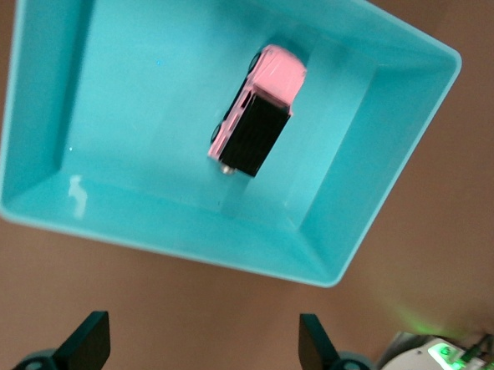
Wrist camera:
| lateral correction for the bin @ (51, 214) (centimeters; use signs: + is right) | -13.8 |
| forward gap from fingertips along the gripper's axis to the bin @ (51, 214) (centimeters) | 11.4 |
| wrist frame vert delta from the gripper axis to the bin @ (51, 214) (centimeters; positive means up) | 3.6 |
